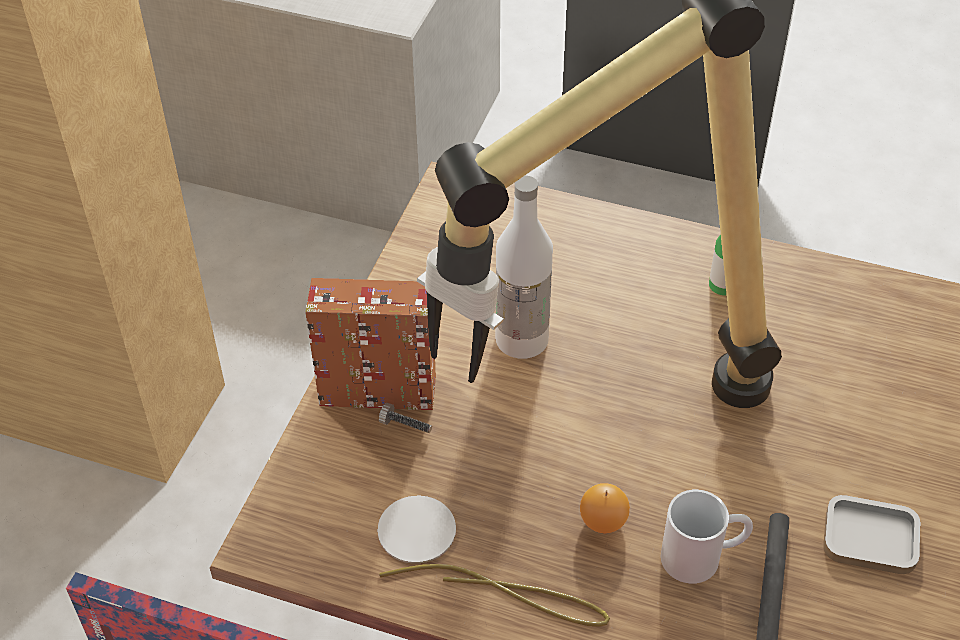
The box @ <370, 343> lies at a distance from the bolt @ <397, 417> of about 13 cm.
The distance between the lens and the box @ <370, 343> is 182 cm.
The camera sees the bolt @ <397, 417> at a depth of 189 cm.
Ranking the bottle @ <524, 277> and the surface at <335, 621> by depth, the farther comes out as the surface at <335, 621>.
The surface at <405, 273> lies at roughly 209 cm from the camera.
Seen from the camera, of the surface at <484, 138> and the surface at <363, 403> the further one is the surface at <484, 138>.
